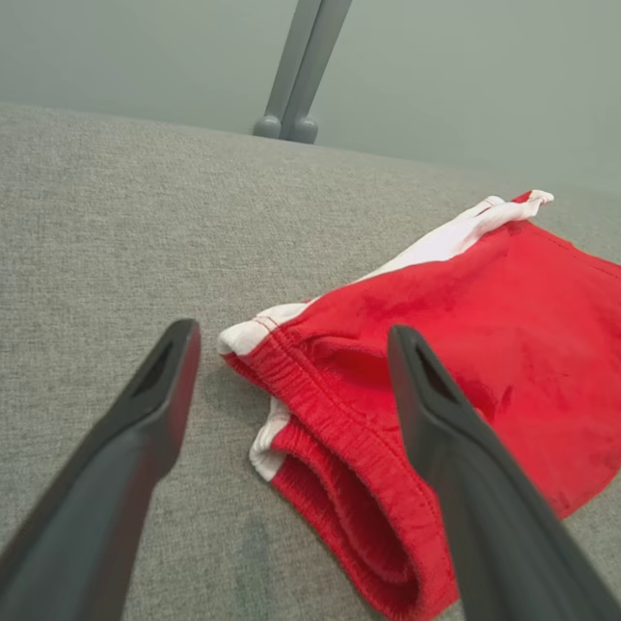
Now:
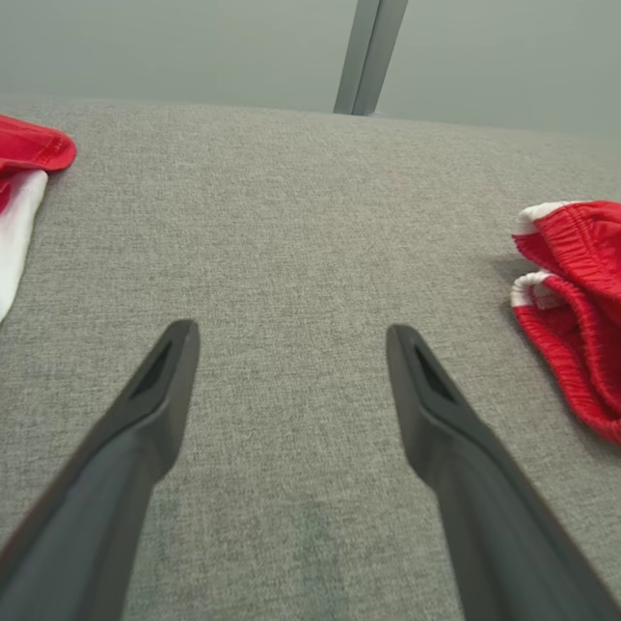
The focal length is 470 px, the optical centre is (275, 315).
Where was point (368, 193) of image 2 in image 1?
[298, 261]
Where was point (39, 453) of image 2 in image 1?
out of view
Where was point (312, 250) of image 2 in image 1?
hidden
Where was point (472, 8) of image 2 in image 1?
[412, 22]
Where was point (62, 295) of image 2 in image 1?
out of view
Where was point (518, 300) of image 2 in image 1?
hidden
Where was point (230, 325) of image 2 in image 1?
hidden
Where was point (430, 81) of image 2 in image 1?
[365, 90]
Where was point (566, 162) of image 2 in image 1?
hidden
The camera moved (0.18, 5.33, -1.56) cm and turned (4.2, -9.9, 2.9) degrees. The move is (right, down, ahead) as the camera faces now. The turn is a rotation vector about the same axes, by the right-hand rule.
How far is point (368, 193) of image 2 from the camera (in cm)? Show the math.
Match in image 1: (298, 261)
Lens distortion: small
Without the rotation = (298, 261) rotated by (-4.2, 9.9, -2.9) degrees = (379, 292)
Parallax in y = 292 − 193 = 99 px
Pixels from centre = 292 − 315 = -23 px
Depth = (focal length × move down − pixels from centre × move ahead) ÷ parallax = (470 × 5.33 − (-23) × (-1.56)) ÷ 99 = (2505.1 − 35.88) ÷ 99 = 2469.22 ÷ 99 = 24.9 cm
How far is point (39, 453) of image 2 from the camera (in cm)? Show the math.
Match in image 1: out of view, so can't triangulate
Depth ≈ 13.0 cm
